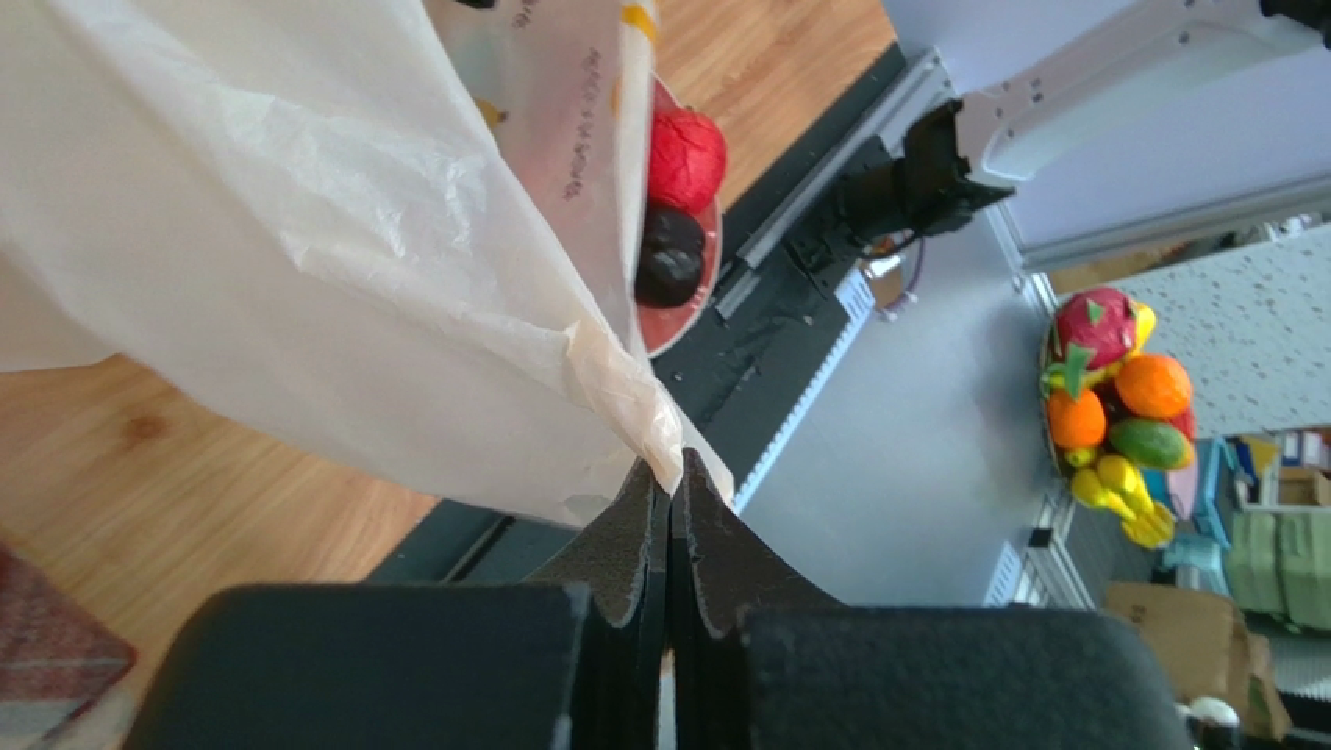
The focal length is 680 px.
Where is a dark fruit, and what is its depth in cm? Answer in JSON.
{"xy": [667, 282], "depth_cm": 40.6}
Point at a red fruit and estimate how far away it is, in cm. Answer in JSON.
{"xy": [686, 167], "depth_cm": 40.9}
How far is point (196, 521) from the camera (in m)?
0.29
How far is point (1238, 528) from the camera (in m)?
3.65
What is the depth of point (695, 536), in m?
0.10
